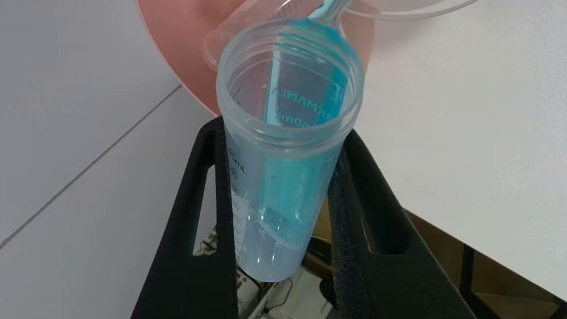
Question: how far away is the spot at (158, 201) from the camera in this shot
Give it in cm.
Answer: 53.6 cm, roughly.

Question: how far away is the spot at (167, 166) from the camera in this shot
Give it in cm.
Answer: 51.1 cm, roughly.

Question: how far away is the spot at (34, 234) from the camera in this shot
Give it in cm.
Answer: 35.1 cm, roughly.

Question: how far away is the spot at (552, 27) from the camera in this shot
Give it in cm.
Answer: 20.4 cm, roughly.

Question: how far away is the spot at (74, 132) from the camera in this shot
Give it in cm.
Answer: 33.3 cm, roughly.

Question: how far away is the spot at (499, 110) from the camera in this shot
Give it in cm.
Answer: 25.3 cm, roughly.

